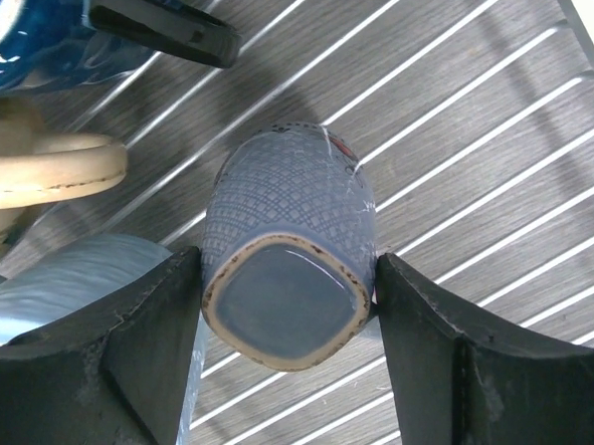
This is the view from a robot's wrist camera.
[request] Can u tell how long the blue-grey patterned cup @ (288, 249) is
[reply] 8.5 centimeters
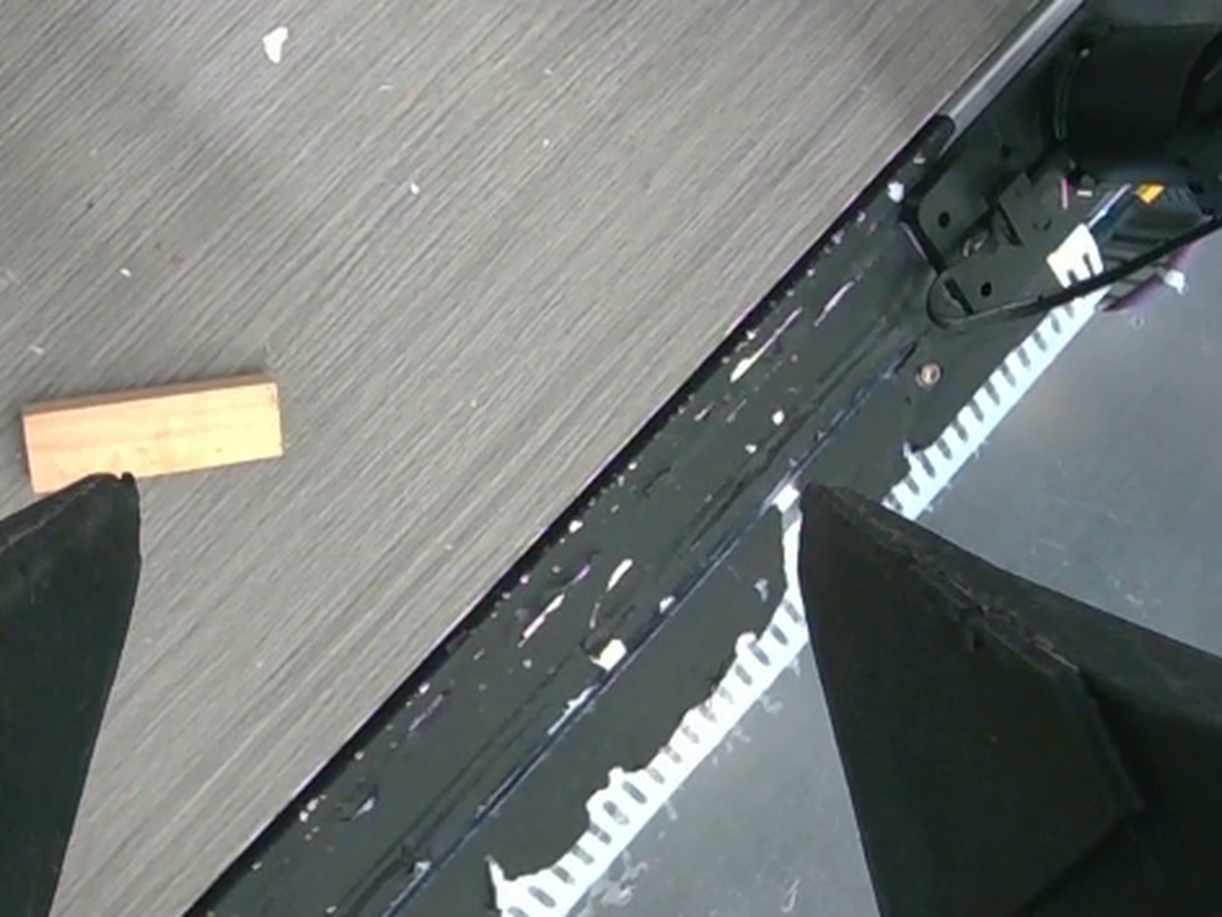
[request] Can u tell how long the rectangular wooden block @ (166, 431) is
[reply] 7.4 centimeters
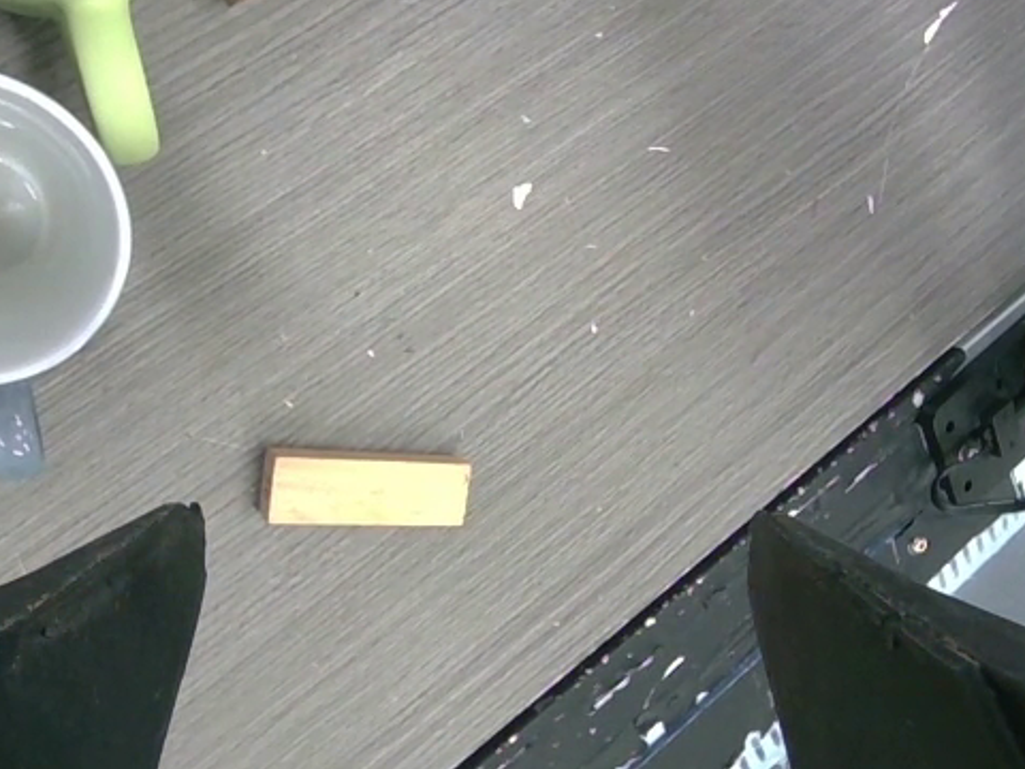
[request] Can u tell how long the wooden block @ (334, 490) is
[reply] 7.5 centimeters
